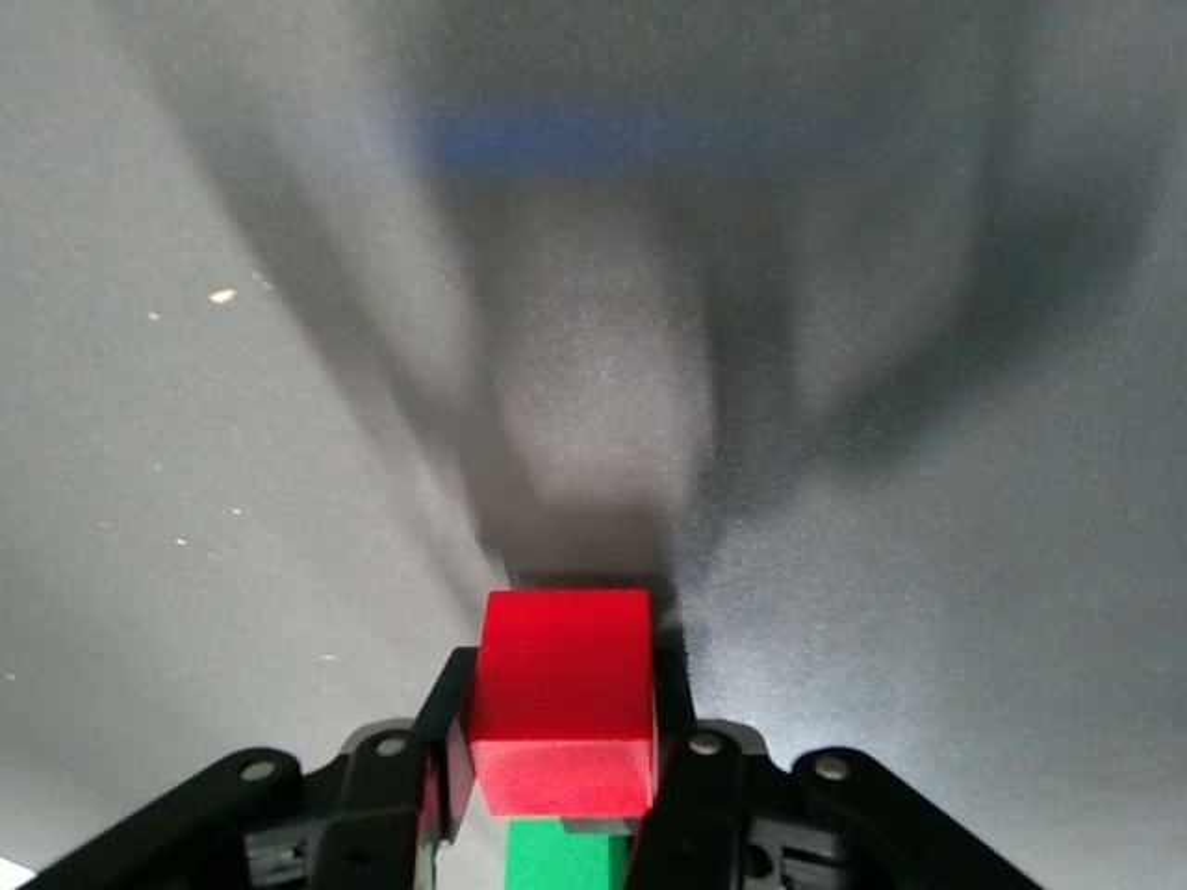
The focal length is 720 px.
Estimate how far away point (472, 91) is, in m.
0.10
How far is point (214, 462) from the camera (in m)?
0.15
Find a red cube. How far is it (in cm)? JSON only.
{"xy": [562, 696], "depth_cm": 13.5}
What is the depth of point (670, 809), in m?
0.10
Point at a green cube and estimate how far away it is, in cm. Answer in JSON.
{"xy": [566, 857], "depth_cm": 17.9}
